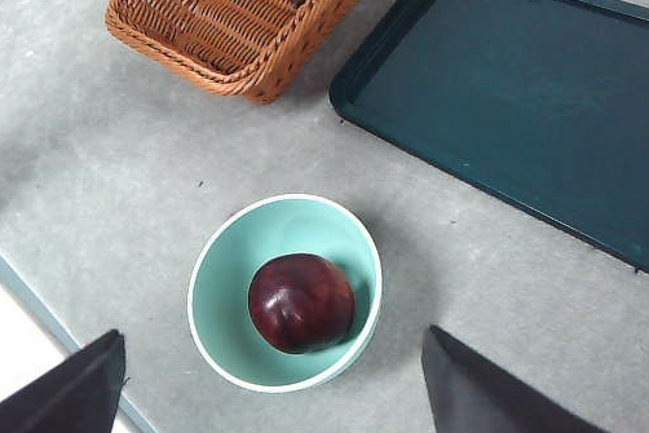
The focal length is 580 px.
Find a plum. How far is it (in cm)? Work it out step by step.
Position in the image: (301, 303)
Edge pixels: (248, 303), (354, 303)
Size in pixels = 354 − 248 = 106 px
Actual size ≈ 6.4 cm
Depth = focal length × actual size / size in pixels = 580 × 6.4 / 106 = 35.0 cm
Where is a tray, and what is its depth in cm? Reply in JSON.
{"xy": [522, 93], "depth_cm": 39.5}
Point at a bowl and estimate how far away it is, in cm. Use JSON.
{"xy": [223, 287], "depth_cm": 37.5}
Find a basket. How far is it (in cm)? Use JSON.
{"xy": [237, 9], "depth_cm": 53.1}
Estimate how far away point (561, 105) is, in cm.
38.2
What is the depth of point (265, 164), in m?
0.453
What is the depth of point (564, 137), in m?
0.371
